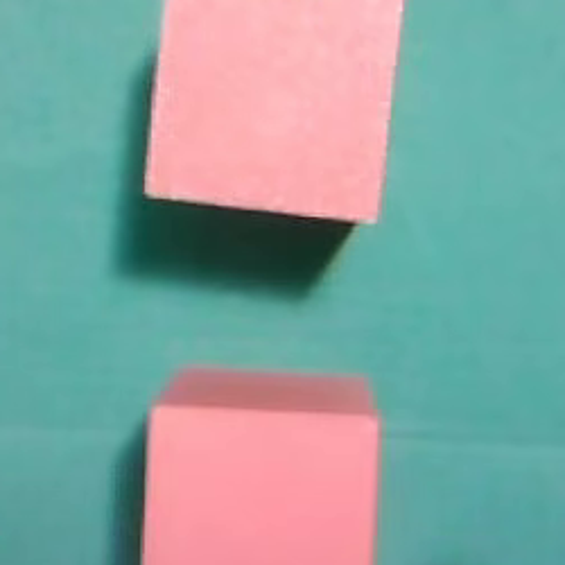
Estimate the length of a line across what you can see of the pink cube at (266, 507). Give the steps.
Real span ~ 3.0 cm
Edge pixels: (144, 501), (376, 513)
Span in pixels = sqrt((376 - 144)**2 + (513 - 501)**2) = 232 px
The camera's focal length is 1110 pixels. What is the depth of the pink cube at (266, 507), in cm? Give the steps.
Distance = focal length * real span / span in pixels = 1110 * 3.0 / 232 = 14.4 cm
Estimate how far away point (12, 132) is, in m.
0.17
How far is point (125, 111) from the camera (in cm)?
17.0
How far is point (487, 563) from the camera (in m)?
0.17
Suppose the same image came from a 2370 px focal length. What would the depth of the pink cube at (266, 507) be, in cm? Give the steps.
Distance = focal length * real span / span in pixels = 2370 * 3.0 / 232 = 30.6 cm
